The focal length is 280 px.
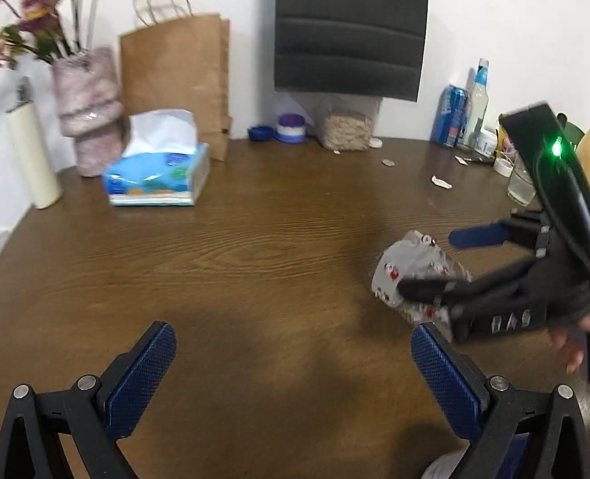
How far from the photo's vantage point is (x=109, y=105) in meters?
0.36

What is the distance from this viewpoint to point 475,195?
444 millimetres

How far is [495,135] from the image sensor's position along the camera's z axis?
0.61 m

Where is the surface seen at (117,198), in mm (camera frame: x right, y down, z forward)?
(-251, -59, 334)

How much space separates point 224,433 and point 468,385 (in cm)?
16.8

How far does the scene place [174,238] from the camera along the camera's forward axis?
0.31 meters

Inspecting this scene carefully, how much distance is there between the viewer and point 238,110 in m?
0.51

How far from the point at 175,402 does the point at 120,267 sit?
6.59 inches

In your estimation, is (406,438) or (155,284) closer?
(406,438)

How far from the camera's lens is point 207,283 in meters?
0.26

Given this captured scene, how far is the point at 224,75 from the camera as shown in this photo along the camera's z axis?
1.350 feet

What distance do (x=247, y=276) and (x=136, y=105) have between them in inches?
15.32

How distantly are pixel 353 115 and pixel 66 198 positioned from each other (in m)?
0.55

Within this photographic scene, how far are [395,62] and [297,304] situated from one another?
1.353 ft

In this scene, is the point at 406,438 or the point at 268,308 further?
the point at 268,308

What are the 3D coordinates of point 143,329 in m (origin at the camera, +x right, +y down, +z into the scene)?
(-0.135, 0.080, 0.214)

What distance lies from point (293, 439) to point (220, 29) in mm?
535

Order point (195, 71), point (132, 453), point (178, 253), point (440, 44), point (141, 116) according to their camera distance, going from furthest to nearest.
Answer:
1. point (440, 44)
2. point (195, 71)
3. point (141, 116)
4. point (178, 253)
5. point (132, 453)

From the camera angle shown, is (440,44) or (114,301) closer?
(114,301)

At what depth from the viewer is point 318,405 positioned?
0.18 m

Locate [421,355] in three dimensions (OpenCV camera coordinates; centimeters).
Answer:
(5.1, 4.6, 9.7)

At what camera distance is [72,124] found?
0.33 metres

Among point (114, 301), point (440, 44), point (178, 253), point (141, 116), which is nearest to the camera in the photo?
point (114, 301)
